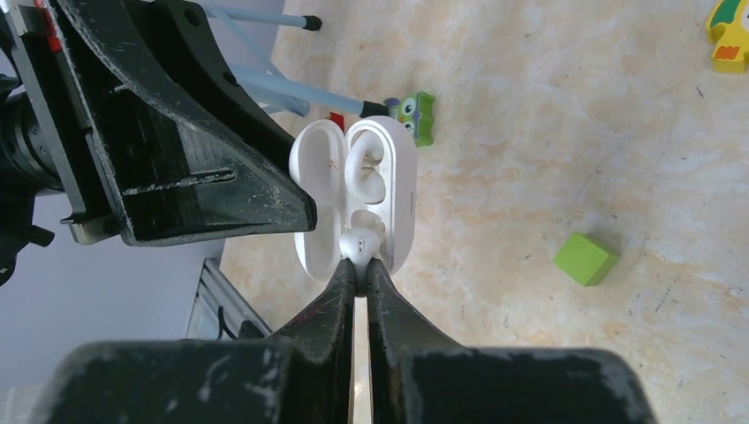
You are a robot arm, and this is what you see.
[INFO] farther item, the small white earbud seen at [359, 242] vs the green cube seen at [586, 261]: The green cube
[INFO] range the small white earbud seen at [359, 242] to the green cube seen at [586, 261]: 16 centimetres
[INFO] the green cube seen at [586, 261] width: 3 centimetres
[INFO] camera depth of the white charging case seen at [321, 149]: 14 centimetres
